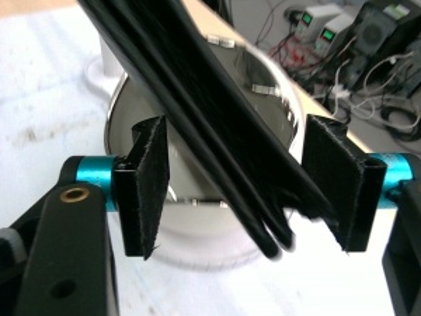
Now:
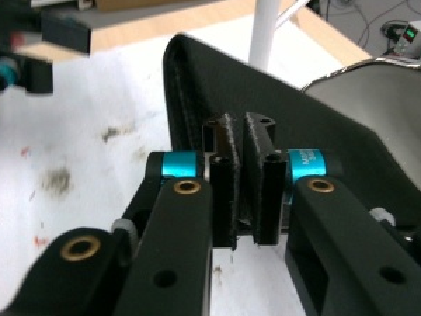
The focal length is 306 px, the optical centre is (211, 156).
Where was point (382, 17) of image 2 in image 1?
[284, 2]
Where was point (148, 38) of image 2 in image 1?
[5, 17]
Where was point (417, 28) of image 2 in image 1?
[312, 14]
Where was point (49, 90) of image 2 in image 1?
out of view
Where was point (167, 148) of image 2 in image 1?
[15, 137]
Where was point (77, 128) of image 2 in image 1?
out of view
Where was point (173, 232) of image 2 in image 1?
on the gripper
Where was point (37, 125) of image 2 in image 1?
out of view
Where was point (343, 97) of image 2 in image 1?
hidden
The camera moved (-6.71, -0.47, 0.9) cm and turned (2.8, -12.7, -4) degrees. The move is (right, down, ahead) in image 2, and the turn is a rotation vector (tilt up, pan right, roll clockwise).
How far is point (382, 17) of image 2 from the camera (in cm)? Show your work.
In image 1: (284, 2)
Lens distortion: small
With the camera's turn undone = (284, 2) rotated by (-2.8, 12.7, 4) degrees = (369, 16)
Disparity in x = 369 − 382 = -13 px
Pixels from centre = 369 − 211 = 158 px
Depth = (focal length × move right − pixels from centre × move ahead) ÷ disparity = (306 × (-6.71) − 158 × 0.9) ÷ (-13) = (-2053.26 − 142.2) ÷ (-13) = -2195.46 ÷ (-13) = 168.9 cm
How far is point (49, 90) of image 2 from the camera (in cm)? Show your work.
In image 1: out of view, so can't triangulate
Depth by eye ≈ 19.7 cm
